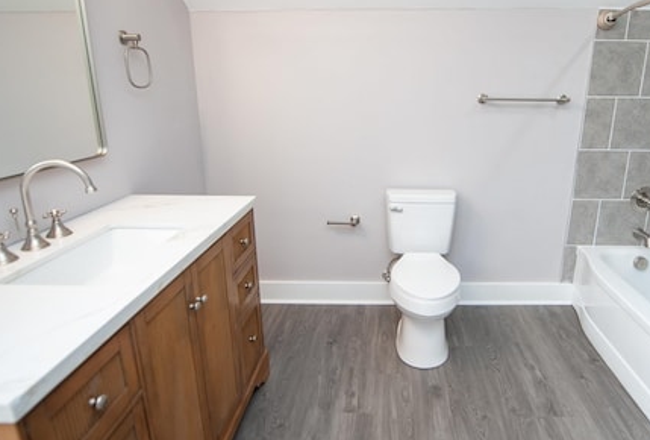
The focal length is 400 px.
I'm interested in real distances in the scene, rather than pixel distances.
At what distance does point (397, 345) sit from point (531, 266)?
3.23ft

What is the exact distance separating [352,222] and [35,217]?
144 centimetres

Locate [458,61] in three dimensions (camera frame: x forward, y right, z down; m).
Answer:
(2.00, 0.72, -0.85)

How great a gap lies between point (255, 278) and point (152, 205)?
1.63 feet

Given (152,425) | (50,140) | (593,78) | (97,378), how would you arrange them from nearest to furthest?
(97,378) → (152,425) → (50,140) → (593,78)

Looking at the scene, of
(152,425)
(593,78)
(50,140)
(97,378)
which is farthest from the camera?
(593,78)

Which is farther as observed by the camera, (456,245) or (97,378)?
(456,245)

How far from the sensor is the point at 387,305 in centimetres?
251

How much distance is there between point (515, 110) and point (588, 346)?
1323 millimetres

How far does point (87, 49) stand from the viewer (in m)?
1.50

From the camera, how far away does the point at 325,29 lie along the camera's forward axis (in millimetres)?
2050

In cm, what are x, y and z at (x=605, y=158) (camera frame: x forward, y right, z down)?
(204, 159, -35)

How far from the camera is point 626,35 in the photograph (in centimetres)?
183

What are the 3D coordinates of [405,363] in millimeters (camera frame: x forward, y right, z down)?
(2002, 413, 704)

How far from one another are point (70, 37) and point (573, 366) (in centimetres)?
252

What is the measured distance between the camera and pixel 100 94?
62.7 inches

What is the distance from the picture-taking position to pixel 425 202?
2095mm

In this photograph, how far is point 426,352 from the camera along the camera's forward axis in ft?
6.38

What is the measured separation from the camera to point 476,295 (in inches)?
95.5

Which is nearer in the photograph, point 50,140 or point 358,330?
point 50,140

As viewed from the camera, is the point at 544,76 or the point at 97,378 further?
the point at 544,76

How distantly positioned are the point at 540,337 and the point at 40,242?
2229mm

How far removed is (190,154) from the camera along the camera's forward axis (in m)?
2.25
